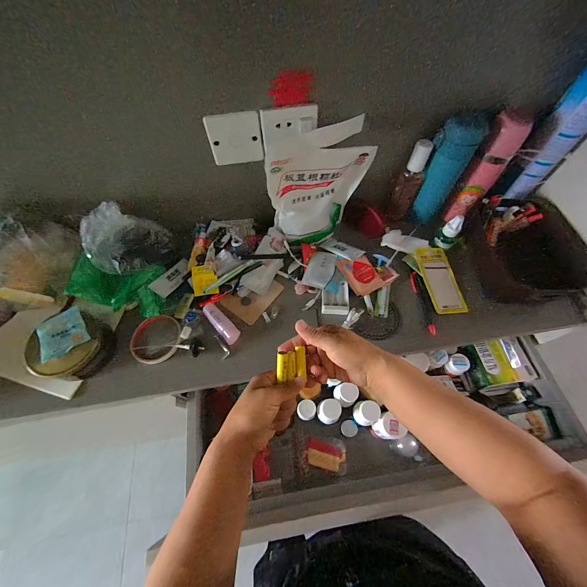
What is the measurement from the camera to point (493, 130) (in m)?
0.44

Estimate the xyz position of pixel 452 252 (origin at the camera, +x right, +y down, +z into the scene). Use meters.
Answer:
(0.346, -0.089, 0.588)

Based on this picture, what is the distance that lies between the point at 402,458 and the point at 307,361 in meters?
0.34

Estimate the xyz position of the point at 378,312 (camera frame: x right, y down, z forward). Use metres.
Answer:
(0.154, 0.034, 0.488)

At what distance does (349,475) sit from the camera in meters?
0.55

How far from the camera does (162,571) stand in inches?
10.09

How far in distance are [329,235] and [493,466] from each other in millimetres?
445

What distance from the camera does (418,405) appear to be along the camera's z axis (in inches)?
12.50

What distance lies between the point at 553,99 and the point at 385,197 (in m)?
0.28

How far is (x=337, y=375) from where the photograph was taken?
380 millimetres

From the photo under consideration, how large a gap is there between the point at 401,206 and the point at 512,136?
7.66 inches

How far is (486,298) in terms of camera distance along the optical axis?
0.58m

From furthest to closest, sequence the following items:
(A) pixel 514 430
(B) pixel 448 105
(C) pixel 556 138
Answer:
(C) pixel 556 138 → (B) pixel 448 105 → (A) pixel 514 430

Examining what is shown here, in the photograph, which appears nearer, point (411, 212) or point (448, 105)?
point (448, 105)

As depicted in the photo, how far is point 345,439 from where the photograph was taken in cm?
57.7

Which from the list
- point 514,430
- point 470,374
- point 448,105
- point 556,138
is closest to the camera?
point 514,430

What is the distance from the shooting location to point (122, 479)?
133.3cm

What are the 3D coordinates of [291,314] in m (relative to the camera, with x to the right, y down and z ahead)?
(-0.004, 0.037, 0.489)

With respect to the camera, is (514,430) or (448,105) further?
(448,105)

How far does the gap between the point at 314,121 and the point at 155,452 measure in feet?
5.06

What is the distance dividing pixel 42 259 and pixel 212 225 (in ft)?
0.94

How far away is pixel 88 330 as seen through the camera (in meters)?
0.42

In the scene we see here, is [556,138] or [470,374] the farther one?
[470,374]
